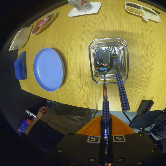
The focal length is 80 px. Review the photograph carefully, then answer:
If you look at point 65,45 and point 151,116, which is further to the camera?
point 151,116

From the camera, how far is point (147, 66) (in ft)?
0.58

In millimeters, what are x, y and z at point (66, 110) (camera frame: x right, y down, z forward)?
(-108, 189, 428)

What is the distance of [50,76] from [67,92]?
120mm

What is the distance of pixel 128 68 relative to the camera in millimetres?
205

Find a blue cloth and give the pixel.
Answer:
(20, 66)

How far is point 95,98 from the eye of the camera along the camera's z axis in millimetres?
293

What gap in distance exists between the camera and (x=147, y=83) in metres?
0.19

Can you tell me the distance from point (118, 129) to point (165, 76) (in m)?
0.28

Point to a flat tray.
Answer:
(20, 38)

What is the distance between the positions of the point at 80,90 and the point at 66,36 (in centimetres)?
25.9

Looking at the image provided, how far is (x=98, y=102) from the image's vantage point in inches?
11.66

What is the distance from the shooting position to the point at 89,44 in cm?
22.3

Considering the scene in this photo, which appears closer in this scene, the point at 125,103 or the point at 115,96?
the point at 125,103

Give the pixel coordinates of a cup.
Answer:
[84, 8]

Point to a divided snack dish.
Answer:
[143,11]

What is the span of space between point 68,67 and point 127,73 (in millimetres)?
212

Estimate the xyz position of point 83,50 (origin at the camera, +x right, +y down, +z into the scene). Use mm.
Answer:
(-6, -130, 241)

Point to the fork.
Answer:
[121,89]

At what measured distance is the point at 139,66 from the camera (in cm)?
18.9

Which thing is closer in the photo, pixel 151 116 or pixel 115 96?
pixel 115 96

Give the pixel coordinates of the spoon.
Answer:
(103, 60)

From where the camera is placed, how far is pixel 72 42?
246 millimetres
